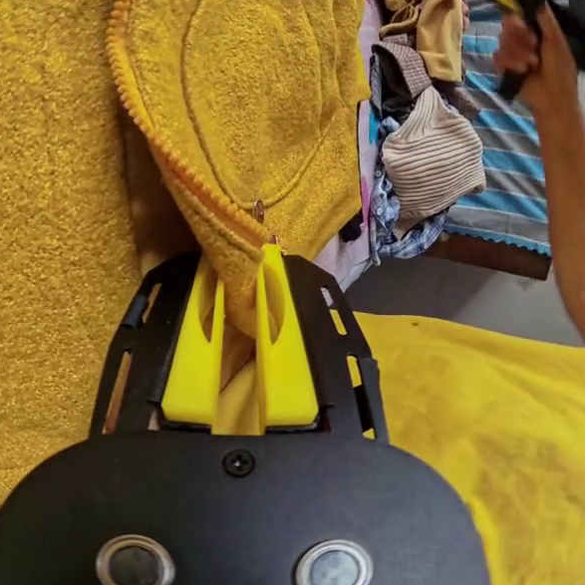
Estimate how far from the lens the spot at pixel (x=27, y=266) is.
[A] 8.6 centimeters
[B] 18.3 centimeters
A

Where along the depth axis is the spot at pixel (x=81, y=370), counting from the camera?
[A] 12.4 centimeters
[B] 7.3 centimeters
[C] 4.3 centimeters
A

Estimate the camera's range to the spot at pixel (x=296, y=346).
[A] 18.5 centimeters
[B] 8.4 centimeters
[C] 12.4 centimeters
B

